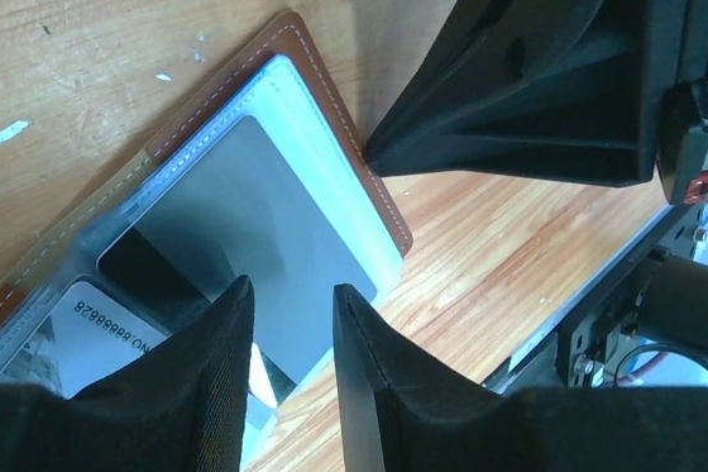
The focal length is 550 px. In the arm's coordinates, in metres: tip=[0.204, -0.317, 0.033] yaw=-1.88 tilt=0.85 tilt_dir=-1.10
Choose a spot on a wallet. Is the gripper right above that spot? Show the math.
Wallet: pixel (247, 198)
Going straight down, the gripper lands at: (265, 275)
Error right in the picture ≈ -0.006 m
Error up in the picture ≈ 0.024 m
Picture right, in the arm's axes = (cos(yaw), sin(yaw)) = (cos(-1.88), sin(-1.88)) = (-0.304, -0.953)
Picture up, in the arm's axes = (-sin(yaw), cos(yaw)) = (0.953, -0.304)
Move = error right × picture right + error up × picture up = -0.006 × (-0.304, -0.953) + 0.024 × (0.953, -0.304) = (0.025, -0.002) m
Goal = tip + move = (0.204, -0.317) + (0.025, -0.002) = (0.229, -0.319) m
Length of the move = √(0.025² + (-0.002)²) = 0.025 m
Lined up (within 0.02 m)? 0.025 ≥ 0.02, so no
